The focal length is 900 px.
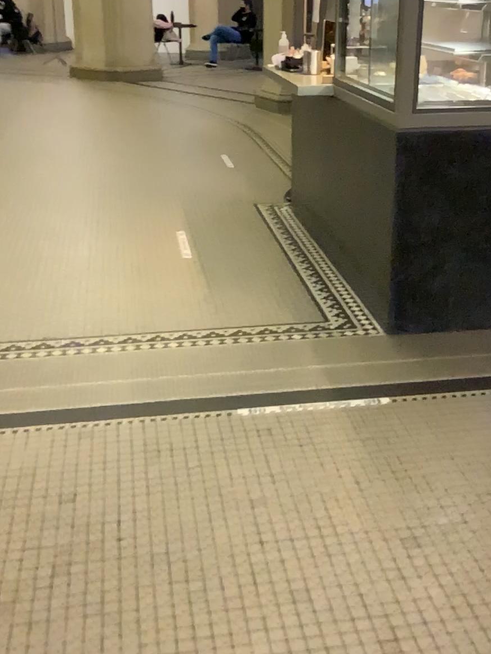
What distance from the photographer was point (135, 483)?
2.94m

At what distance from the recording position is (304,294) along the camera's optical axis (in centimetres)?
463

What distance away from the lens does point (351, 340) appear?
407cm

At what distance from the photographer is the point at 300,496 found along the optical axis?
285 centimetres

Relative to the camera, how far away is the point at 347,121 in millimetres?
4528

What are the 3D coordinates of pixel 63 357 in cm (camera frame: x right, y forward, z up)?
(-78, 392, -13)

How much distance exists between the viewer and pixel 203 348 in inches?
157

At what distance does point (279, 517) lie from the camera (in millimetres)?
2741

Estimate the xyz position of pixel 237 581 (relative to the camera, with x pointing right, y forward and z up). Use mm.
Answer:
(-21, 2460, -681)

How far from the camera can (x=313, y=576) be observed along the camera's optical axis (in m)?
2.47

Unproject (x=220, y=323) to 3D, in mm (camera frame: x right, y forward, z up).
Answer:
(-118, 4273, 17)

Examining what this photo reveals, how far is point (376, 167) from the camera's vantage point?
169 inches
